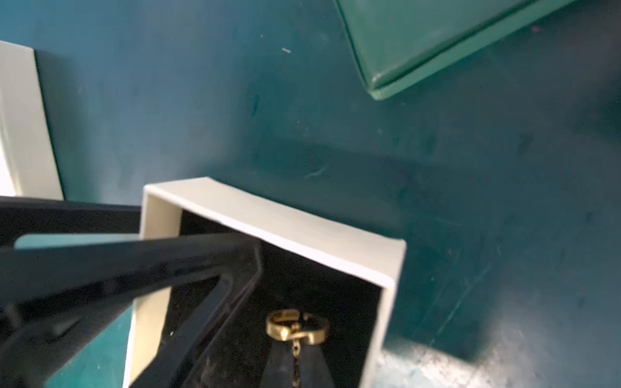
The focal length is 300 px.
**Question:** Let me know whether the point at column 260, row 202 is farther from the camera than 8 cm. (yes/no)
**Answer:** Yes

**Question:** distance between the point at column 174, row 91 and the point at column 552, row 305 (centimeters)? A rough figure will do. Answer in a sentence.
**Answer:** In the real scene, the point at column 174, row 91 and the point at column 552, row 305 are separated by 16 cm, point to point.

**Question:** From where the camera stands, is the point at column 292, row 359 or the point at column 174, row 91 closer? Answer in a sentence.
**Answer:** Comparing the point at column 292, row 359 and the point at column 174, row 91, the smaller distance from the camera belongs to the point at column 292, row 359.

**Question:** Figure out the depth difference between the point at column 183, row 107 and the closer point at column 446, row 330
I need it in centimeters. A rough figure will do. Answer in a sentence.
**Answer:** The camera's distance to the point at column 183, row 107 is greater than its distance to the point at column 446, row 330 by 2 cm.

**Question:** What is the distance between the point at column 446, row 330 and the point at column 292, row 359, measured point to point (centimeters)? A rough figure will do. Answer in a sentence.
**Answer:** distance from the point at column 446, row 330 to the point at column 292, row 359 is roughly 6 cm

**Question:** Tell me the distance between the camera and the point at column 552, row 305. I need it in centimeters. A rough figure will do. Answer in a sentence.
**Answer:** The camera is separated from the point at column 552, row 305 by 10 cm.

**Question:** Tell me the distance between the camera and the point at column 244, row 26. I need it in centimeters. A rough figure will do. Answer in a sentence.
**Answer:** The point at column 244, row 26 lies at roughly 12 cm from the camera.

